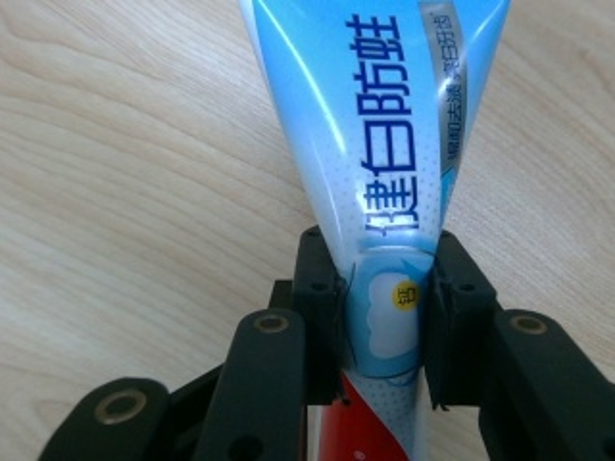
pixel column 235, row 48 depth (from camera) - 0.16 metres.
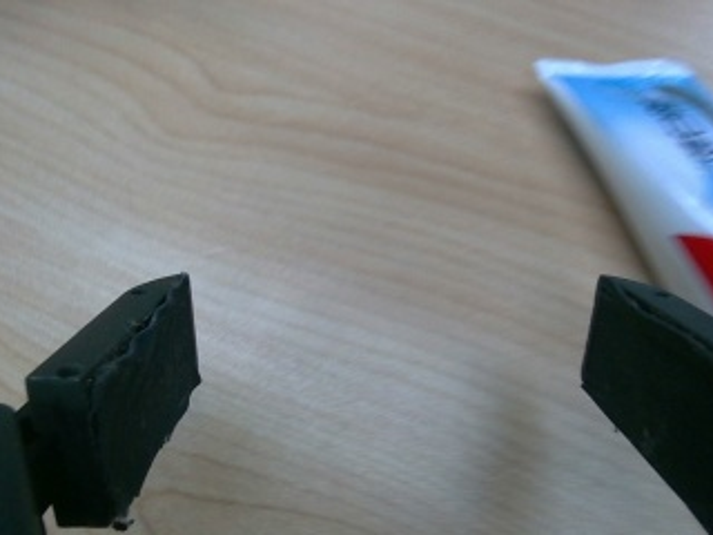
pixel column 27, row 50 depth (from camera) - 0.17 metres.
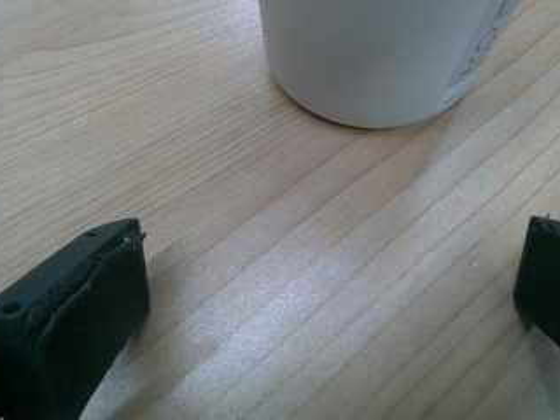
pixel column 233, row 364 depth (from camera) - 0.09 metres.
